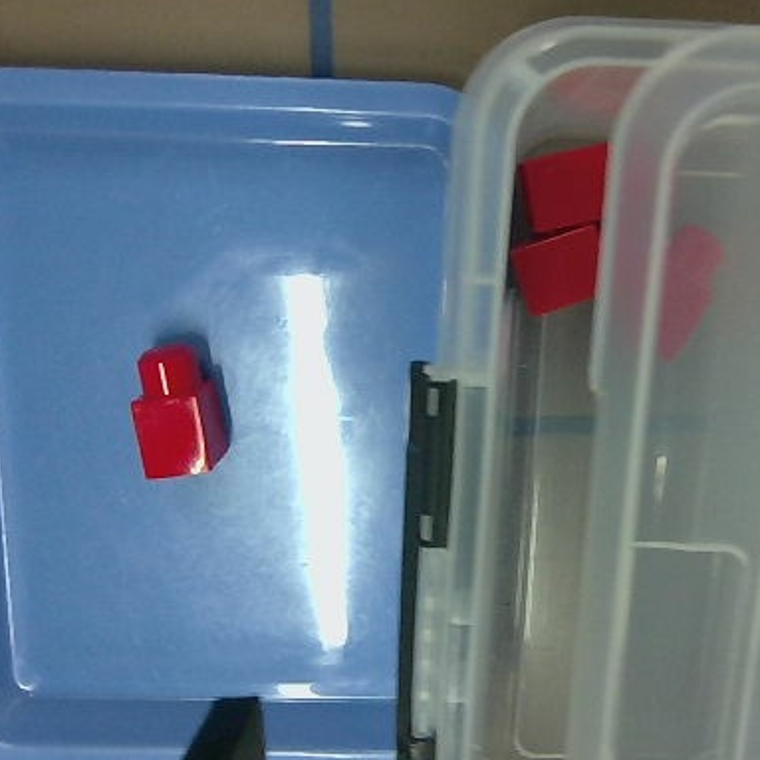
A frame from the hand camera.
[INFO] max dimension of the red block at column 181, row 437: 58 millimeters
